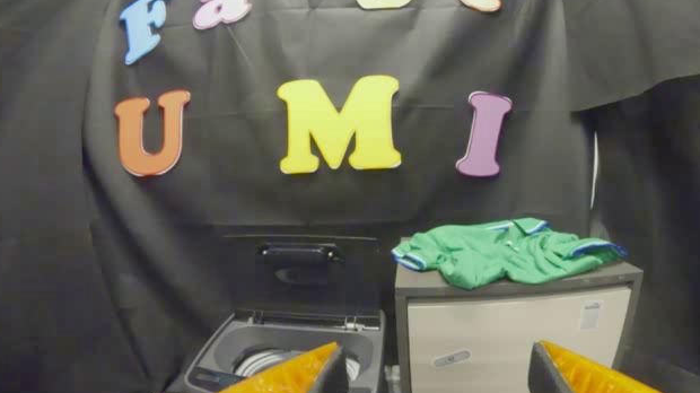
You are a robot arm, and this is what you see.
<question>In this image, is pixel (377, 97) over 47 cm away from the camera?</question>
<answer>yes</answer>
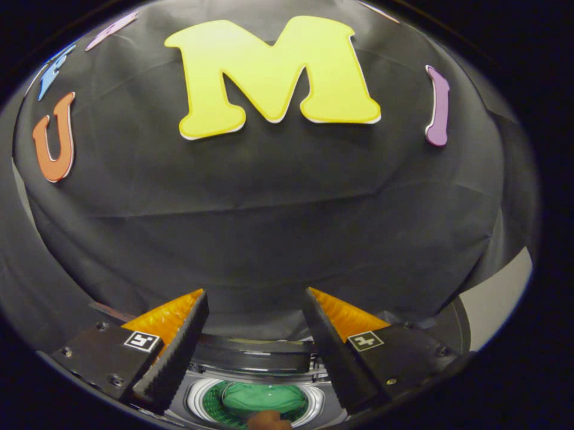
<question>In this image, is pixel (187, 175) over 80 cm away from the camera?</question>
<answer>no</answer>
